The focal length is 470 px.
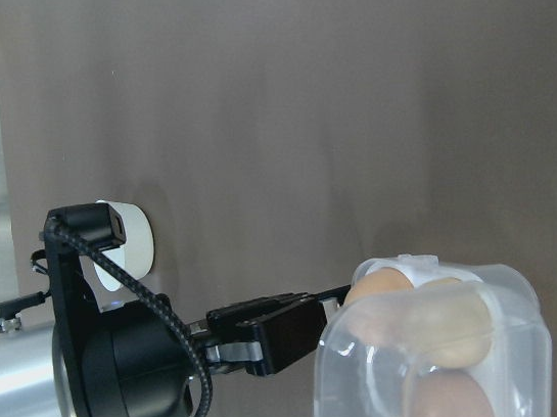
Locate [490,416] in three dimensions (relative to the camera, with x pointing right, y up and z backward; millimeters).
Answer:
(89, -87, -198)

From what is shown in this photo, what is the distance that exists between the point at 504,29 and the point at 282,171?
0.199 meters

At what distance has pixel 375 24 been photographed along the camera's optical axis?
1.018 ft

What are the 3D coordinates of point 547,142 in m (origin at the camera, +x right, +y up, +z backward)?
(0.136, 0.033, -0.239)

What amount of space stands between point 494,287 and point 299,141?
200 mm

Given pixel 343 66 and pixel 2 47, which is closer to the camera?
pixel 343 66

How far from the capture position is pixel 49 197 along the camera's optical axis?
3.169ft

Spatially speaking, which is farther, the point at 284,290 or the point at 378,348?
the point at 284,290

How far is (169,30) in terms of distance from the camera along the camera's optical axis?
51.8 centimetres

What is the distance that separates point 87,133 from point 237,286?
17.13 inches

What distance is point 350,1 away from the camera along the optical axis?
32.4 centimetres

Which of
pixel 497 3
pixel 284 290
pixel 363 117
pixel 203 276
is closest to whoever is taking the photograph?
pixel 497 3

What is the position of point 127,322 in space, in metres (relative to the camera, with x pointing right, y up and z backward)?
(-0.082, -0.061, -0.254)

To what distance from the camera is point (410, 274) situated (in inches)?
9.08

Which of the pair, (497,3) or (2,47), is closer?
(497,3)

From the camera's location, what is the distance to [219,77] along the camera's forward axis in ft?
1.490

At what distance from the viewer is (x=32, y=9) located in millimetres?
921

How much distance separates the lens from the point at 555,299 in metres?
0.244

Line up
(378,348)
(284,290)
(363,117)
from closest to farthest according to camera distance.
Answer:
(378,348) < (363,117) < (284,290)

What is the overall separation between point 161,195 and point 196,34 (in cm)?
19.8

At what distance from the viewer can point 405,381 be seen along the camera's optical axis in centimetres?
18.9

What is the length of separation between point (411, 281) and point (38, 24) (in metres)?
0.931

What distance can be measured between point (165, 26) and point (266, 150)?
221mm
